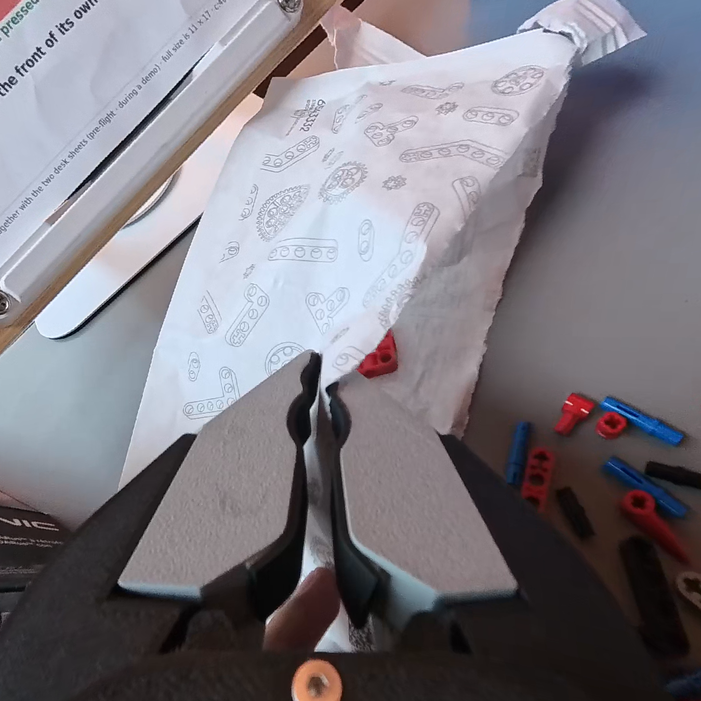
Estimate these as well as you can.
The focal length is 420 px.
In three-dimensional space, how far apart are the copper-coloured screw located at (316, 689) and the white paper bag located at (368, 221)? 131 millimeters
Of the white paper bag located at (368, 221) and the copper-coloured screw located at (316, 689), which one is farther from the camera? the white paper bag
Which sits further from the lens, point (436, 529) or point (228, 349)? point (228, 349)
what is distance of point (230, 461) to the camera 84 millimeters
What's the length of the vector from point (436, 529) to point (183, 45)? 231 millimeters
Camera distance of point (577, 4)? 174 millimeters
